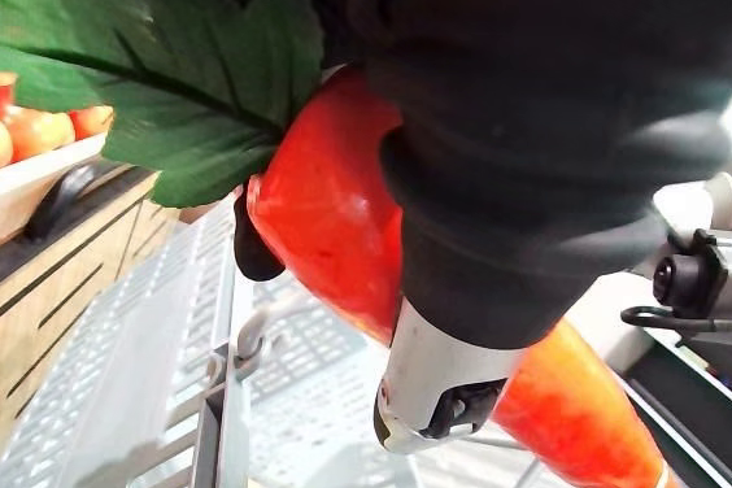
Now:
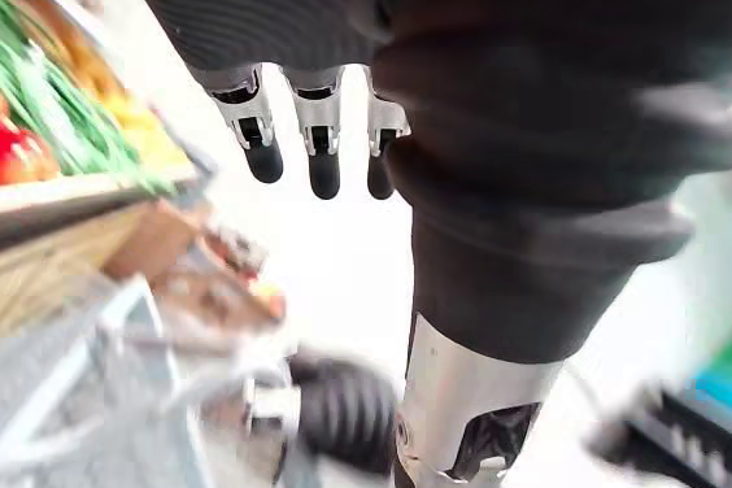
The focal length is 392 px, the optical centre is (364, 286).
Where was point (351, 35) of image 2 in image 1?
moved
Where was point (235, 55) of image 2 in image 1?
moved
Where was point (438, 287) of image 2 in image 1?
on the gripper
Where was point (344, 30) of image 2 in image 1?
moved
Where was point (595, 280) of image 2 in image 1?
on the gripper
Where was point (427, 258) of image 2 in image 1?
on the gripper
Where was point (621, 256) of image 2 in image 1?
on the gripper
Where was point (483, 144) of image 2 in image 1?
on the gripper
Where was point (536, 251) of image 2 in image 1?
on the gripper
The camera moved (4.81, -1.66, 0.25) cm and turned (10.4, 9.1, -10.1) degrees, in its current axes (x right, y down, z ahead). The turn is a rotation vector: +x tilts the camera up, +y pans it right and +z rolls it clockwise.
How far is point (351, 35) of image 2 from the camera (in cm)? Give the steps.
Same point in image 1: it moved, so can't triangulate
Depth ≈ 7.2 cm
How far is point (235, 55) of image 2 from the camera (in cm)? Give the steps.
Same point in image 1: it moved, so can't triangulate
Depth ≈ 8.1 cm
